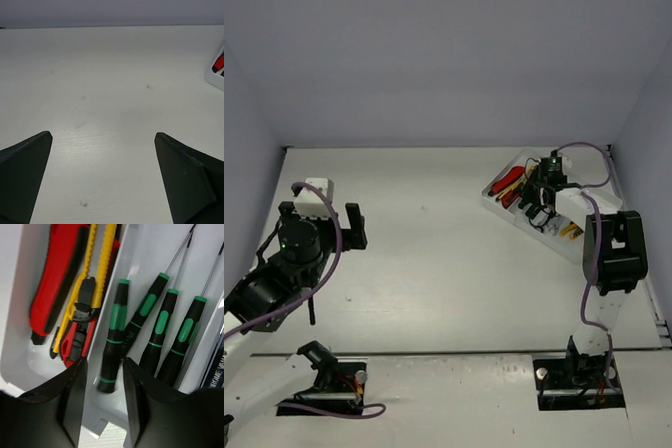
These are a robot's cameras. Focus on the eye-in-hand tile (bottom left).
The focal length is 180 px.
what is distance of the yellow knife @ (96,261) to the camera
1. 12.6 inches 2. 6.5 inches
2
Is the spot at pixel (191,234) more remote from the camera than the red-black utility knife @ (57,280)?
1. Yes 2. No
2
I need to know which of the spot at pixel (76,283) and the spot at pixel (121,325) is farther from the camera.
1. the spot at pixel (121,325) 2. the spot at pixel (76,283)
2
Let me know the depth of the spot at pixel (138,321).
1. 3.1 inches 2. 28.8 inches 3. 6.5 inches 4. 13.7 inches
3
Give me the range from the camera to the spot at pixel (184,387).
1. 3.8 inches 2. 6.8 inches
2
Find the depth of the spot at pixel (72,231).
1. 6.6 inches 2. 12.1 inches 3. 3.6 inches
1
If I'm looking through this camera, how far away is the spot at pixel (166,383)?
1. 6.4 inches 2. 1.6 inches 3. 4.0 inches 4. 2.5 inches
1
